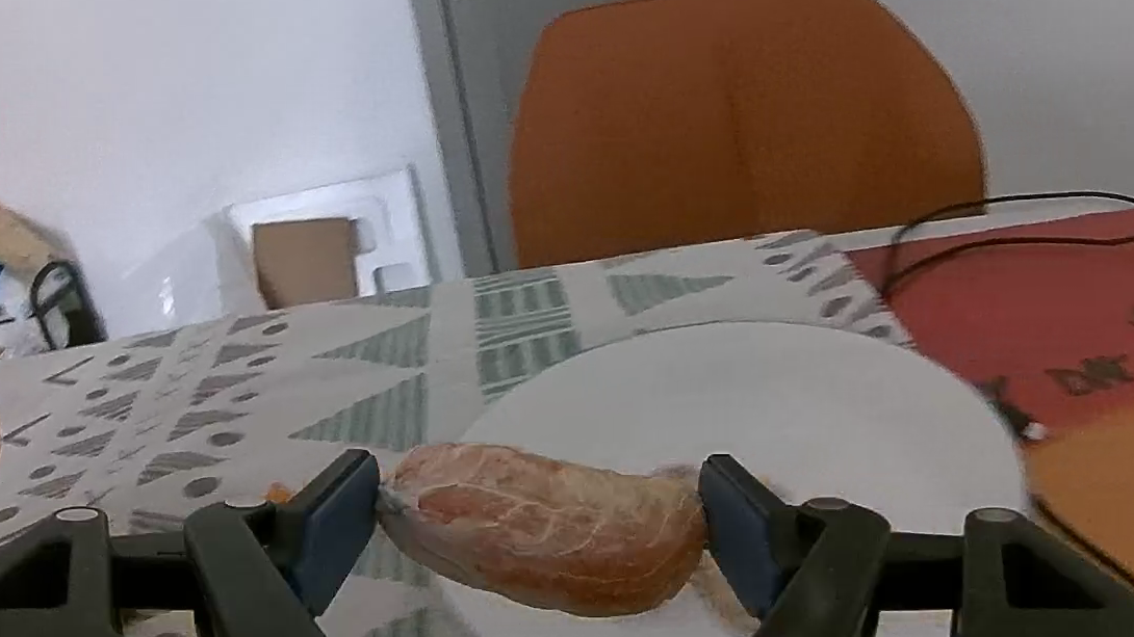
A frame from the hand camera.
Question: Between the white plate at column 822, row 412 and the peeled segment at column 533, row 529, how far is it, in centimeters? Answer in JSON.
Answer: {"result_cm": 22.3}

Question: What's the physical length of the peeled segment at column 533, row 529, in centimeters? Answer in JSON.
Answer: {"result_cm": 5.1}

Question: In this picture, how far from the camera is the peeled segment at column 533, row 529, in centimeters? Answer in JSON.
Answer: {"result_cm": 11.0}

